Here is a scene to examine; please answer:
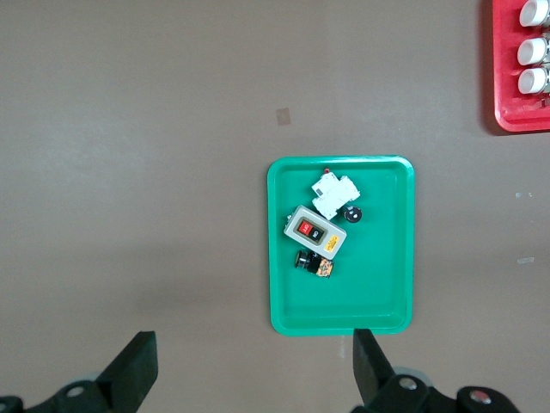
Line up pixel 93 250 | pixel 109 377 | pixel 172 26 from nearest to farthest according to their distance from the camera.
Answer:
pixel 109 377 < pixel 172 26 < pixel 93 250

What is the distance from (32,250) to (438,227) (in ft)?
2.531

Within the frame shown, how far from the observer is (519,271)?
0.636 m

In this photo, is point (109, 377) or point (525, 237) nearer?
point (109, 377)

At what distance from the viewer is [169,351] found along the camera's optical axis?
64.7cm

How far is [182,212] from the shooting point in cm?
62.0

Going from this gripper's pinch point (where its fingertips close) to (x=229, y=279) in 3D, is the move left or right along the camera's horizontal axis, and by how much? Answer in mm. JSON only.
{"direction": "left", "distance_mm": 81}

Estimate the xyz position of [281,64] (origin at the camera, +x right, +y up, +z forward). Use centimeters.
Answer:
(0.7, 26.2, 59.5)

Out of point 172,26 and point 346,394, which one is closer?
point 172,26

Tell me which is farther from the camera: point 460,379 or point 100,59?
point 460,379

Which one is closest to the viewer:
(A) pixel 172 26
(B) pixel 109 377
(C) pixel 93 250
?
(B) pixel 109 377

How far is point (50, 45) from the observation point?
1.933 ft

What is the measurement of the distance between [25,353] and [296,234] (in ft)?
1.907

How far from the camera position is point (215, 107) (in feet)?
1.975

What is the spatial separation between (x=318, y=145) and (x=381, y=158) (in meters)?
0.116

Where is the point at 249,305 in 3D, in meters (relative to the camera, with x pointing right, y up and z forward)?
(-0.054, -0.182, 0.638)

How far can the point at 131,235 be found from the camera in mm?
624

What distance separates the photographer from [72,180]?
24.14 inches

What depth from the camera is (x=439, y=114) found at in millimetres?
606

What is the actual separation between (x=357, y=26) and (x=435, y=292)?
1.693ft

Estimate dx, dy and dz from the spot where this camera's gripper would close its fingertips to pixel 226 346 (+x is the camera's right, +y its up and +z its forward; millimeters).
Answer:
(-90, -203, 482)

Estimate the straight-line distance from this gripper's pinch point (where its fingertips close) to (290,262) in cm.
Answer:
46.7

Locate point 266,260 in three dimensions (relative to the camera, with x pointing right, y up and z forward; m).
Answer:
(-0.021, -0.094, 0.630)

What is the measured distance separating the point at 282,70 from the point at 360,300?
451 millimetres

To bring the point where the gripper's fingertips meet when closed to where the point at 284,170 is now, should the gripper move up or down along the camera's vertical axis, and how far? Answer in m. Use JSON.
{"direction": "up", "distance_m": 0.133}

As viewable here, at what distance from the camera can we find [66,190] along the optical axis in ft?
2.018

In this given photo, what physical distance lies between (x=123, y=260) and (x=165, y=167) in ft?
0.638
